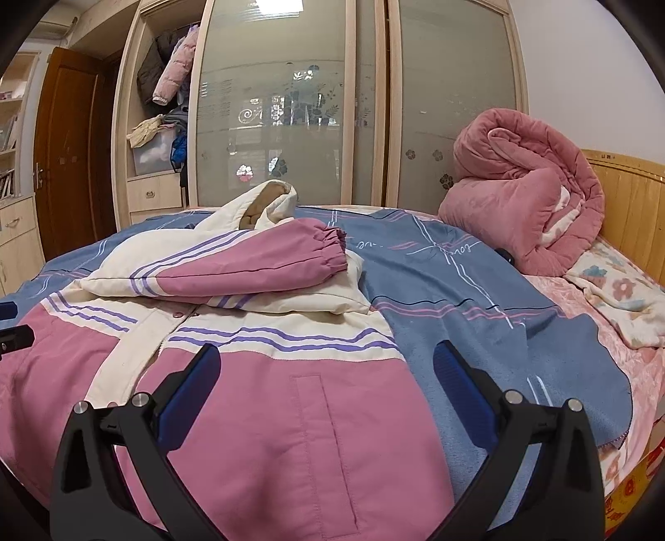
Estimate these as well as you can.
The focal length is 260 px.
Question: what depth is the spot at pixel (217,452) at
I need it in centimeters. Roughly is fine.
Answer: 13 cm

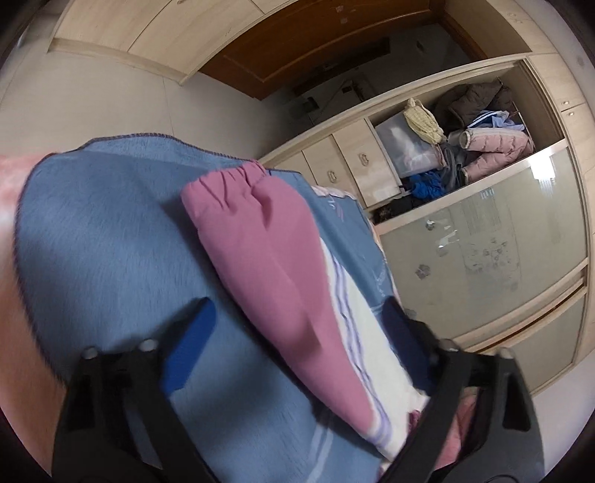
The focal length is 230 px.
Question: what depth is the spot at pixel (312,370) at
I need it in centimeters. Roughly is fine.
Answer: 13 cm

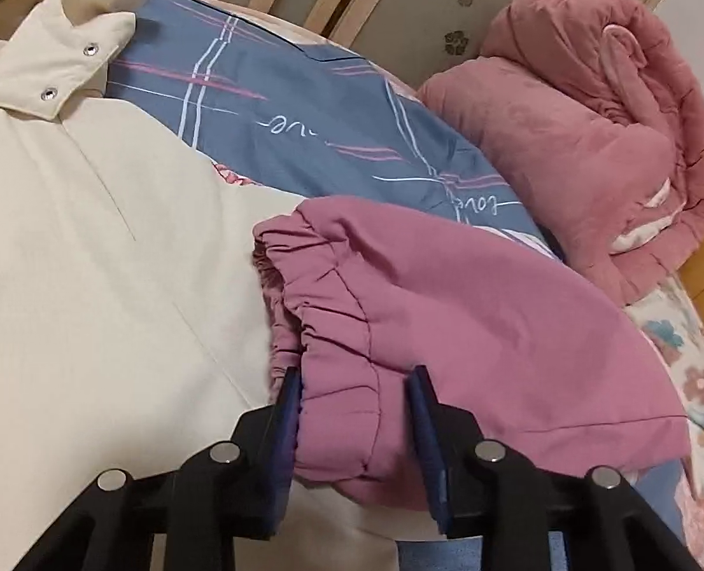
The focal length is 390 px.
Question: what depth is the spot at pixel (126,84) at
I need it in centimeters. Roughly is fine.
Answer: 27 cm

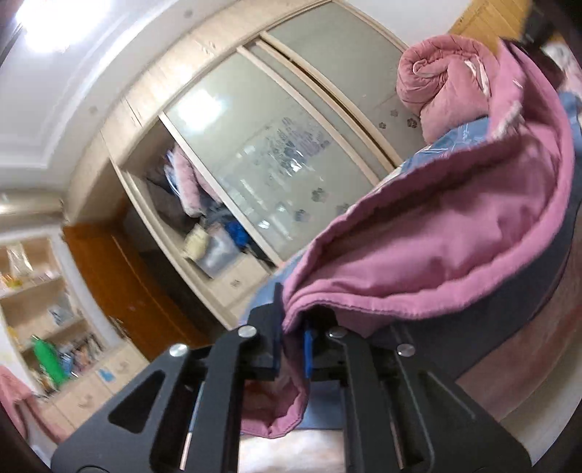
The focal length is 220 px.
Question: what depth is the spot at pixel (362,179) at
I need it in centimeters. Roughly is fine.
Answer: 130 cm

